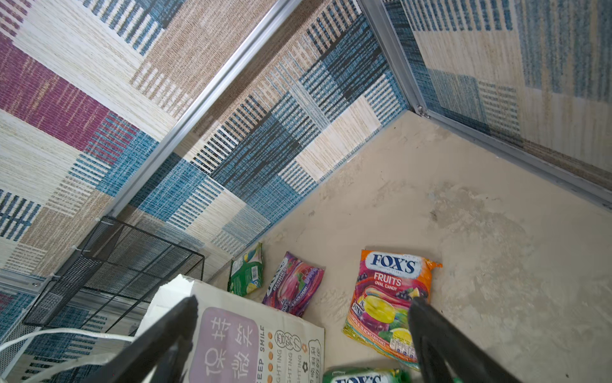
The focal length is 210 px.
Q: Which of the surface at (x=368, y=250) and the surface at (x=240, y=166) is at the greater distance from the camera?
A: The surface at (x=240, y=166).
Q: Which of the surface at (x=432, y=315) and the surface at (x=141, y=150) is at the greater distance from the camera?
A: The surface at (x=141, y=150).
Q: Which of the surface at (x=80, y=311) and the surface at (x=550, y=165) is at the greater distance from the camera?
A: The surface at (x=80, y=311).
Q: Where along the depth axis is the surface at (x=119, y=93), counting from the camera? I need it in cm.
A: 47.5 cm.
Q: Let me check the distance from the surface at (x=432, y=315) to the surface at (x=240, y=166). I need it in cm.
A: 61.1 cm.
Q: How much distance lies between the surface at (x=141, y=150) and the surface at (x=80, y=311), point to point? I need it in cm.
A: 61.2 cm.
